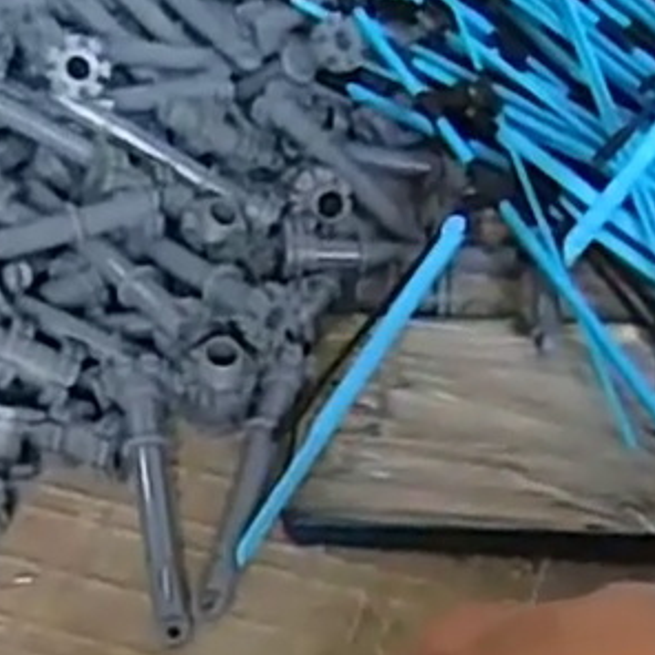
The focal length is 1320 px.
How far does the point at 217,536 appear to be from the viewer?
424mm

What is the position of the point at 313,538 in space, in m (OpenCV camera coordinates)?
(-0.005, 0.068, 0.424)

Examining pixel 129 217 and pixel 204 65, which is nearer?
pixel 129 217

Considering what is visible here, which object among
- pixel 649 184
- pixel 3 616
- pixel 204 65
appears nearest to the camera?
pixel 3 616

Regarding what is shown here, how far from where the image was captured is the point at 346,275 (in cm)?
49.2

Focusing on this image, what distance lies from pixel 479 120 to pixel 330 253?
73 mm

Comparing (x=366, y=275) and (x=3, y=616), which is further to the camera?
(x=366, y=275)

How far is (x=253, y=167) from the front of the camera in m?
0.53

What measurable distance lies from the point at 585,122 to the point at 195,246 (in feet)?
0.49

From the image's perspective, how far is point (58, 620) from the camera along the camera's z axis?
41.0 cm

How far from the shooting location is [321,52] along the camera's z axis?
0.51 metres

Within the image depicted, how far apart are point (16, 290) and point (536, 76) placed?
207 mm

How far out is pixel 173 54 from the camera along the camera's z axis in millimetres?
537

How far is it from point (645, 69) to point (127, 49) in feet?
0.67

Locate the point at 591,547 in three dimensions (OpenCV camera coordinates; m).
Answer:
(0.083, 0.069, 0.408)

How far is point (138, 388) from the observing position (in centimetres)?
43.6

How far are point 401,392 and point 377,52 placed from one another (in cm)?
12.9

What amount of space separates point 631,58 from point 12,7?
0.779 feet

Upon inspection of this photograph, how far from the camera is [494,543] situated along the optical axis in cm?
41.5

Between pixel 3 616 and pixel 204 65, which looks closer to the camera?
pixel 3 616

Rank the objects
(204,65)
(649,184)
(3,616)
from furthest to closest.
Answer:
(204,65)
(649,184)
(3,616)

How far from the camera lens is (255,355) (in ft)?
1.45

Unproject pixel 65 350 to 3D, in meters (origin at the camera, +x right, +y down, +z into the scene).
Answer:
(-0.088, 0.008, 0.445)
